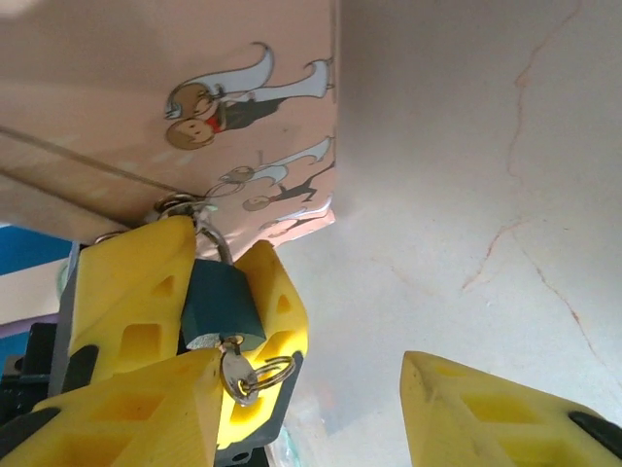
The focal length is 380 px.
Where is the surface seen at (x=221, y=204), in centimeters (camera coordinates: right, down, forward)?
(-2.8, -0.9, 12.0)

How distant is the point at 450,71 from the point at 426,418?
0.380ft

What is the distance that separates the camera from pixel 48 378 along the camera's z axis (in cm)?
12.7

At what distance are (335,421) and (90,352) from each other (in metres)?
0.29

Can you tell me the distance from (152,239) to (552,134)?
11.8cm

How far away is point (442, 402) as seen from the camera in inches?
2.66

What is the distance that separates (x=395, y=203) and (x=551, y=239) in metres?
0.07

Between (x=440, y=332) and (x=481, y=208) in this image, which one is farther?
(x=440, y=332)

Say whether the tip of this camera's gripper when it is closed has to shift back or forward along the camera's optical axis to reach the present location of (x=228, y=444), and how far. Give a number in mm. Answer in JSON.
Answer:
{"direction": "forward", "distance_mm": 23}

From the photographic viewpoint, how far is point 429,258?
173mm

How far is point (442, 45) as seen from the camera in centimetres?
13.6

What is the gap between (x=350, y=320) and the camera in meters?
0.26

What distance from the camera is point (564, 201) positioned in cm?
11.3

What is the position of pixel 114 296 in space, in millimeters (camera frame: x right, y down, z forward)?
(-48, 15, 93)

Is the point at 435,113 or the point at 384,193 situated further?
the point at 384,193

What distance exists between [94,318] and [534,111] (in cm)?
13.4

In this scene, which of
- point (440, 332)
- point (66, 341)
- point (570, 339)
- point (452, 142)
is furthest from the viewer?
point (440, 332)

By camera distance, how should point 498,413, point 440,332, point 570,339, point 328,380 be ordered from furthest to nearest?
point 328,380 → point 440,332 → point 570,339 → point 498,413

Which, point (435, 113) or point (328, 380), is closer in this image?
point (435, 113)

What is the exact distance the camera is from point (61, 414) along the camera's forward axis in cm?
6.2

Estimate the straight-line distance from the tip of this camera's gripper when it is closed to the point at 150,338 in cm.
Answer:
4.2

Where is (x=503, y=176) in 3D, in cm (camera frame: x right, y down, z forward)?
(6.6, -1.9, 12.9)

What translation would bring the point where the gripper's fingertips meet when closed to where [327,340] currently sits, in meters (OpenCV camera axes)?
(0.013, 0.051, 0.211)

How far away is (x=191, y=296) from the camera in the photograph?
10.0 centimetres

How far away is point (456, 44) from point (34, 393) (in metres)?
0.18

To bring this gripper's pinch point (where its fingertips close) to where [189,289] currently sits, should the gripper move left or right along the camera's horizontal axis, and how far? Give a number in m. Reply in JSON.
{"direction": "left", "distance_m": 0.033}

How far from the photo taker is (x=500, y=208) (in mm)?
133
